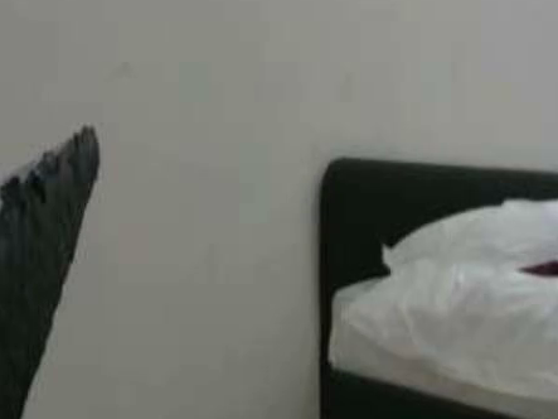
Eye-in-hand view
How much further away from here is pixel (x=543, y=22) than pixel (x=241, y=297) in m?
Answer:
Pixel (x=543, y=22) is farther by 0.75 meters.
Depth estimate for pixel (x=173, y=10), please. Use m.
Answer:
The camera is 1.70 meters from pixel (x=173, y=10).
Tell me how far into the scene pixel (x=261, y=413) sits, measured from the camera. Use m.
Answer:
Its depth is about 1.83 meters.
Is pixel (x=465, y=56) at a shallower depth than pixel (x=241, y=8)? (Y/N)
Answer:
N.
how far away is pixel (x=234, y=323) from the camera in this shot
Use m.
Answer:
The camera is 1.80 meters from pixel (x=234, y=323).
